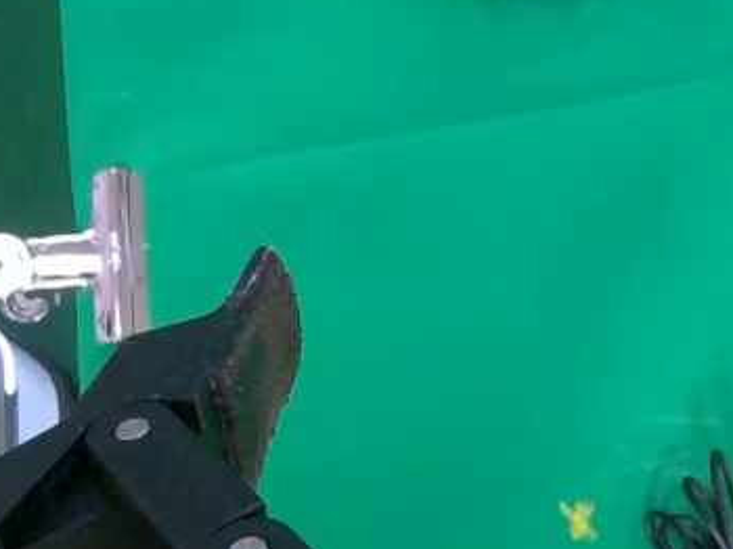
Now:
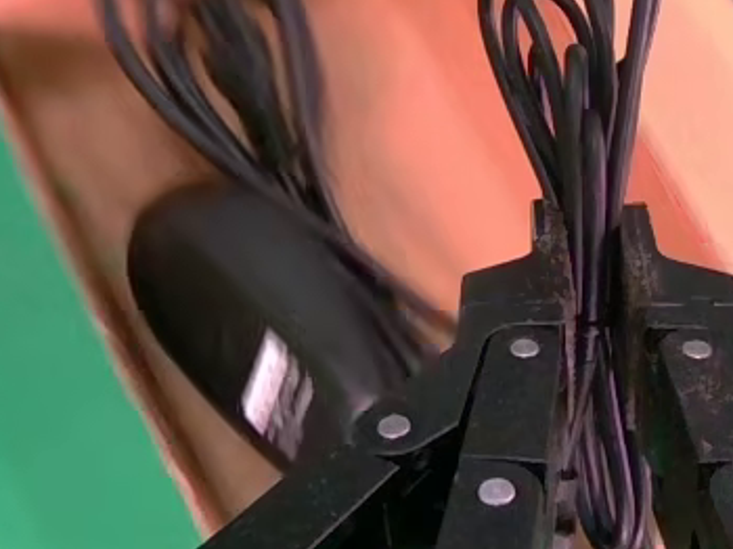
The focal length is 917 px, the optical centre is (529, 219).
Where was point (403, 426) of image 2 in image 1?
on the gripper
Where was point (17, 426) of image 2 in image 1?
out of view
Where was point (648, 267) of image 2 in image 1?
on the gripper
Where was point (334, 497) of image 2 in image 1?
on the gripper
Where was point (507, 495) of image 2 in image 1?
on the gripper
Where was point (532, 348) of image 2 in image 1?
on the gripper
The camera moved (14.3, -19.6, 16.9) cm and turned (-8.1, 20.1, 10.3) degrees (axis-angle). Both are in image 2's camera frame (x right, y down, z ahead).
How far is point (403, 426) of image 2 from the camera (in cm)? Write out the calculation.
In image 1: it moves with the camera, so can't triangulate
Depth by eye ≈ 10.1 cm
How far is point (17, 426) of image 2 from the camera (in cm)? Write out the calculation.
In image 1: out of view, so can't triangulate
Depth by eye ≈ 27.6 cm
